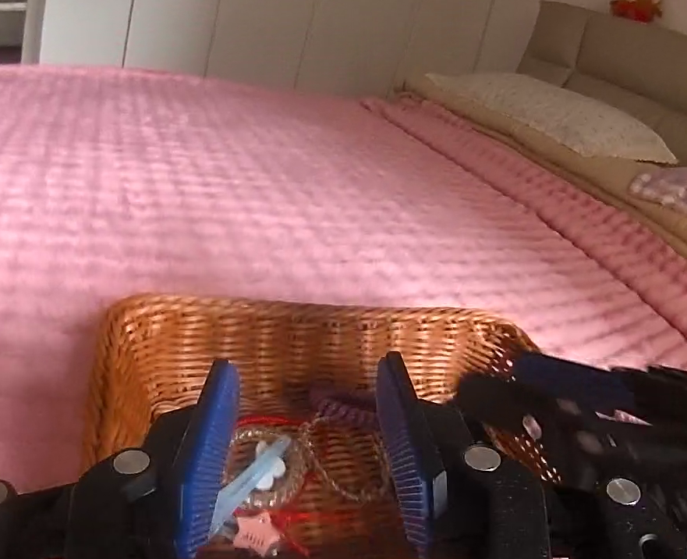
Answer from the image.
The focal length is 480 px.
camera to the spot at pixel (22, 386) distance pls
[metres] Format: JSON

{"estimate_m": 0.24}

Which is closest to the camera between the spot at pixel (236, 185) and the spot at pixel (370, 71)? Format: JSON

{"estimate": "spot at pixel (236, 185)"}

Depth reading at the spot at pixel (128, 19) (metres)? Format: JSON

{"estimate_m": 1.54}

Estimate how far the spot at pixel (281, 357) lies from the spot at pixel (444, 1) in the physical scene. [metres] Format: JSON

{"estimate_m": 2.30}

